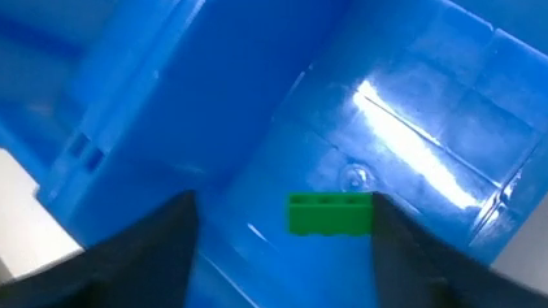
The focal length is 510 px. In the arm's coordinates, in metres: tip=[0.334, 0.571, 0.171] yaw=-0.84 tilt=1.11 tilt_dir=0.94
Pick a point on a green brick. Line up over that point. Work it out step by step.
Green brick: pixel (313, 213)
Spot straight below the gripper: (292, 206)
Error right in the image: about 0.006 m
Error up in the image: about -0.002 m
Image right, in the arm's axes = (cos(yaw), sin(yaw)) = (cos(-0.84), sin(-0.84)) = (0.667, -0.745)
Image up, in the arm's axes = (-sin(yaw), cos(yaw)) = (0.745, 0.667)
Move = error right * image right + error up * image up = 0.006 * (0.667, -0.745) + (-0.002) * (0.745, 0.667) = (0.003, -0.006) m
New position = tip + move = (0.334, 0.571) + (0.003, -0.006) = (0.337, 0.565) m
Distance to move = sqrt(0.003^2 + (-0.006)^2) = 0.007 m
Lined up before moving (within 0.02 m)? 0.007 < 0.02, so yes
